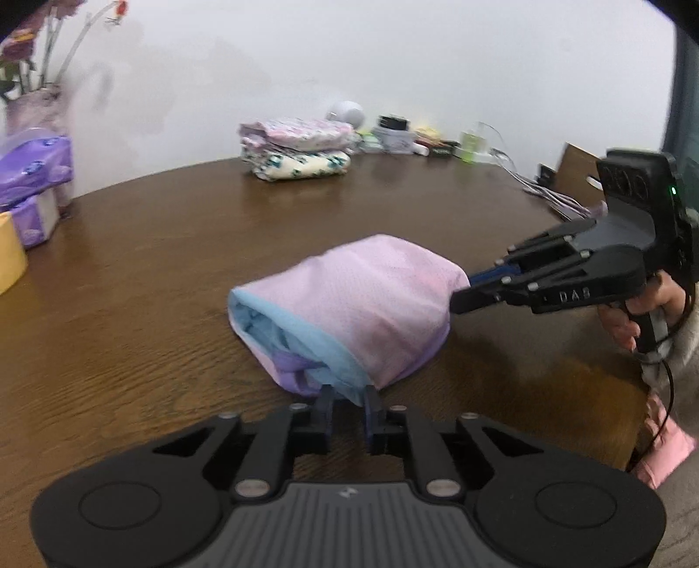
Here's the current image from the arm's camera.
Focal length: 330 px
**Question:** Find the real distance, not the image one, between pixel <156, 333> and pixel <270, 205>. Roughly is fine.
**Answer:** 0.26 m

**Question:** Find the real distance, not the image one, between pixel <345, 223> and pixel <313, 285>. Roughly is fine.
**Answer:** 0.22 m

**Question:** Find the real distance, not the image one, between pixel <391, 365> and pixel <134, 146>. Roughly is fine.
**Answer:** 0.66 m

